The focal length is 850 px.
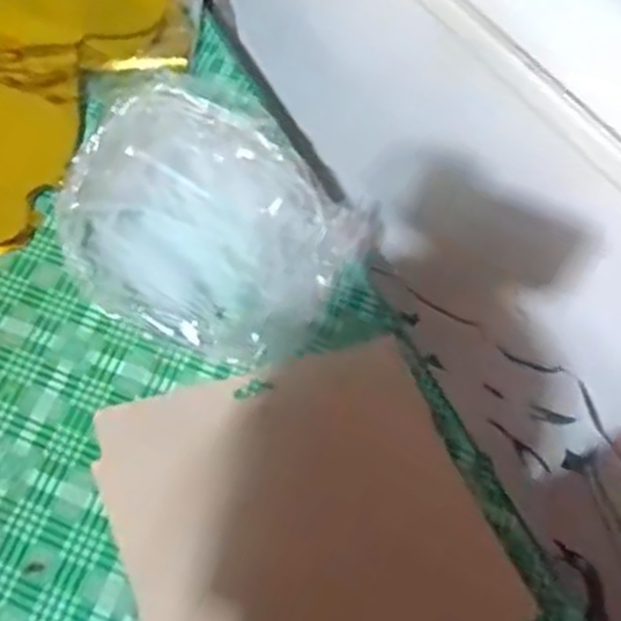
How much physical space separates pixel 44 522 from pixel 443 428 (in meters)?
0.236

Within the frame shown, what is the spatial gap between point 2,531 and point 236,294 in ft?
0.628

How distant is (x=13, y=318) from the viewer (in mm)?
516

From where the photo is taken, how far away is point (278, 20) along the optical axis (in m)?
0.764

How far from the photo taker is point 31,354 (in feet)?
1.663

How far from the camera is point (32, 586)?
1.456ft

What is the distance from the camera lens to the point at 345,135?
769mm

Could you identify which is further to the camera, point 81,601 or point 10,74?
point 10,74

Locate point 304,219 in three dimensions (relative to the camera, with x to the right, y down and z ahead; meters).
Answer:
(-0.005, -0.057, 0.529)

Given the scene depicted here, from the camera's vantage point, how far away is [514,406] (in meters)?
0.744

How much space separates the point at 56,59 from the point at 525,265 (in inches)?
14.80

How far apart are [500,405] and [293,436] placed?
0.280m

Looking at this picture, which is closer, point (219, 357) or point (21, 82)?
point (219, 357)

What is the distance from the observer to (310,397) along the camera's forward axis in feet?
1.751

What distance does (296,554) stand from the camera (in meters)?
0.537

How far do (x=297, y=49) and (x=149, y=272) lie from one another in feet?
1.060

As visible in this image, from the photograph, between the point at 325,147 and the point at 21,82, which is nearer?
the point at 21,82

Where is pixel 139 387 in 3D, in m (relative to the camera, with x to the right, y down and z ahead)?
(-0.104, 0.046, 0.506)

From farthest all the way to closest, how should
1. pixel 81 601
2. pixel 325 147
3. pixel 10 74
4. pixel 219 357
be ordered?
pixel 325 147, pixel 10 74, pixel 219 357, pixel 81 601

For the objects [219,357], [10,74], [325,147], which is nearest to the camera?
[219,357]

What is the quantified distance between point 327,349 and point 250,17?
0.395 m

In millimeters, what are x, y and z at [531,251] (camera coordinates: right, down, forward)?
(157, -44, 636)

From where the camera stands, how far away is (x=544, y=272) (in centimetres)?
63.0
